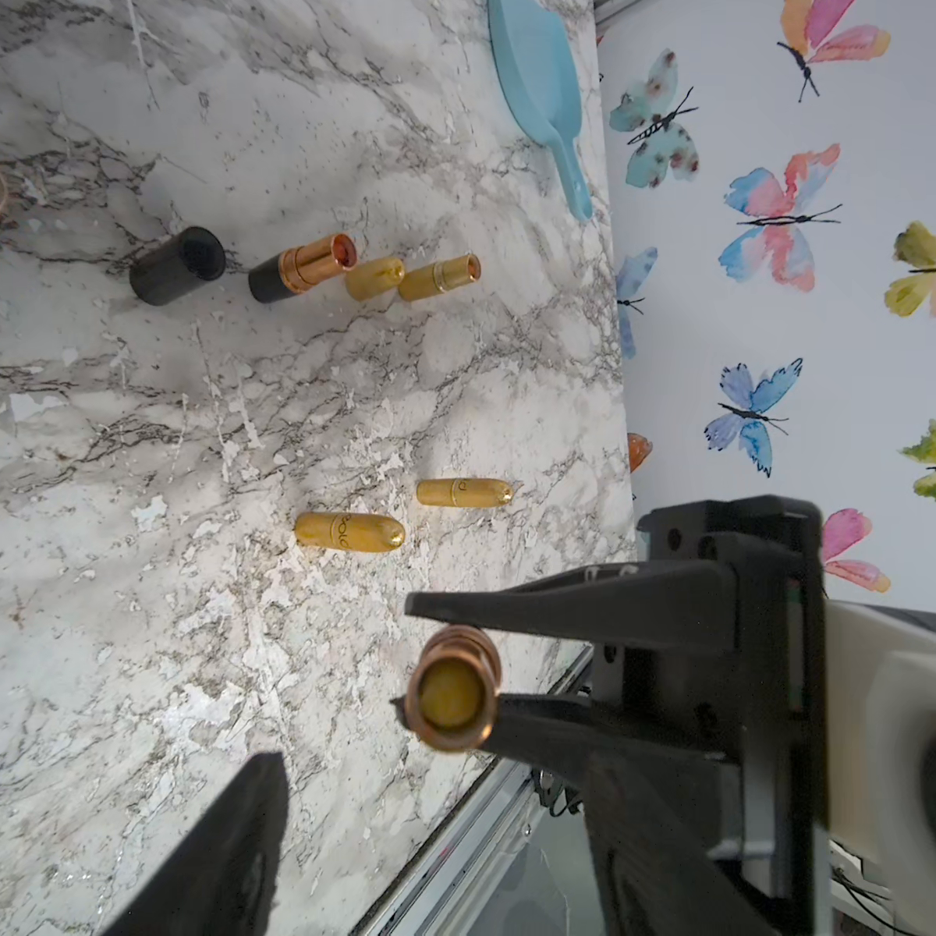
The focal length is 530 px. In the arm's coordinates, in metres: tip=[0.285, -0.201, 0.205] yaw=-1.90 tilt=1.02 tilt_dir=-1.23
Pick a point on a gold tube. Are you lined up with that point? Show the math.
Gold tube: at (335, 531)
Spot straight below the gripper: (68, 639)
Gap right in the picture: about 0.106 m
Gap up in the picture: about 0.039 m
Picture right, in the arm's axes = (cos(yaw), sin(yaw)) = (cos(-1.90), sin(-1.90)) = (-0.323, -0.946)
Picture up, in the arm's axes = (-sin(yaw), cos(yaw)) = (0.946, -0.323)
Move = gap right * picture right + gap up * picture up = 0.106 * (-0.323, -0.946) + 0.039 * (0.946, -0.323) = (0.003, -0.113) m
Goal = tip + move = (0.285, -0.201) + (0.003, -0.113) = (0.288, -0.314) m
Length of the move = sqrt(0.003^2 + (-0.113)^2) = 0.113 m
Lined up (within 0.02 m)? 0.113 >= 0.02, so no
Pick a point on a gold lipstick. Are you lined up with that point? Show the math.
Gold lipstick: at (450, 274)
Spot straight below the gripper: (68, 639)
Gap right in the picture: about 0.185 m
Gap up in the picture: about 0.192 m
Picture right, in the arm's axes = (cos(yaw), sin(yaw)) = (cos(-1.90), sin(-1.90)) = (-0.323, -0.946)
Picture up, in the arm's axes = (-sin(yaw), cos(yaw)) = (0.946, -0.323)
Move = gap right * picture right + gap up * picture up = 0.185 * (-0.323, -0.946) + 0.192 * (0.946, -0.323) = (0.122, -0.237) m
Goal = tip + move = (0.285, -0.201) + (0.122, -0.237) = (0.407, -0.438) m
Length of the move = sqrt(0.122^2 + (-0.237)^2) = 0.267 m
Lined up (within 0.02 m)? 0.267 >= 0.02, so no
